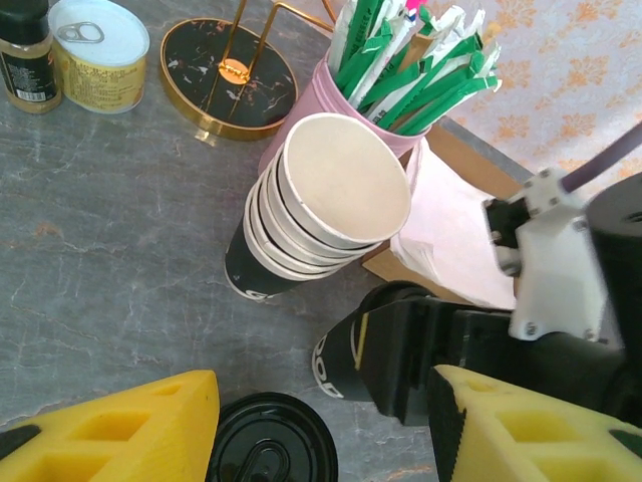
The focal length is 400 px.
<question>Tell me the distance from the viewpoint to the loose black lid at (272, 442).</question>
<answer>0.261 metres.</answer>
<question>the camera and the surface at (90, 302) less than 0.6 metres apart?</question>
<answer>Yep.</answer>
